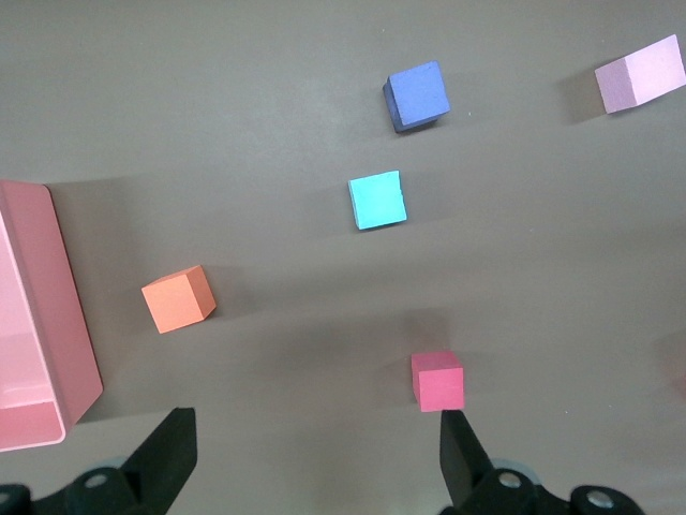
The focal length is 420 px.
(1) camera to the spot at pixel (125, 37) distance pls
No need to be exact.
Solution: Maybe 0.52 m.
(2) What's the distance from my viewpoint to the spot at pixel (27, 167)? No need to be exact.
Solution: I'd say 0.54 m.
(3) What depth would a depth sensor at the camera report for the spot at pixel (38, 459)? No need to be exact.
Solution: About 0.62 m from the camera.
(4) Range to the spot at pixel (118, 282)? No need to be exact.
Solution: Maybe 0.57 m.
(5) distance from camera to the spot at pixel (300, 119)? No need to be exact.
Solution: I'd estimate 0.54 m.
